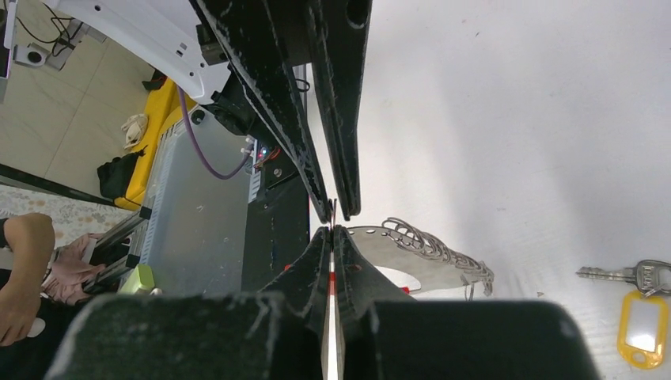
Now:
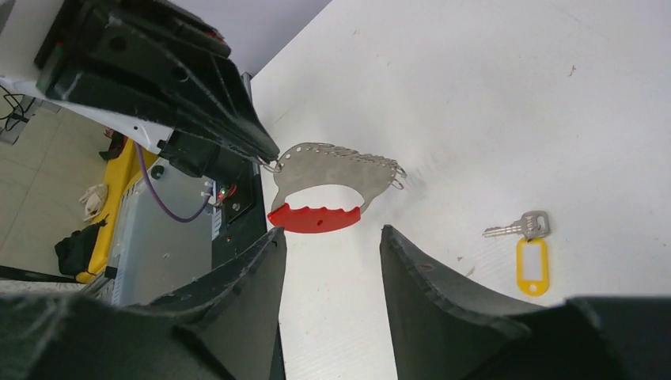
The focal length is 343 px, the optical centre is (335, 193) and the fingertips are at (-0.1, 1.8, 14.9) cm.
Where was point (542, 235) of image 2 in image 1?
[665, 294]
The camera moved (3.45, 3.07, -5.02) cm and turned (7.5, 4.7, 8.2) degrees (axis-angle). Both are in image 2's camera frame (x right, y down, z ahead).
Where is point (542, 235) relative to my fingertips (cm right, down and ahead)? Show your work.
Same point in image 1: (665, 294)
Lens distortion: small
Without the rotation = (665, 294) rotated by (-7.5, -4.7, -8.2) degrees = (639, 290)
Parallax in x = 639 - 542 = 97 px
Pixels from centre = 639 - 335 = 304 px
Depth = (focal length × move right - pixels from centre × move ahead) / parallax = (343 × 3.45 - 304 × (-5.02)) / 97 = (1183.35 - (-1526.08)) / 97 = 2709.43 / 97 = 27.9 cm
Right of the camera ≈ 17.0 cm
Down from the camera ≈ 3.4 cm
Offset = (right, down, depth) - fingertips = (17.0, 3.4, 27.9) - (-0.1, 1.8, 14.9) = (17.1, 1.6, 13.0) cm
Between the fingers? no
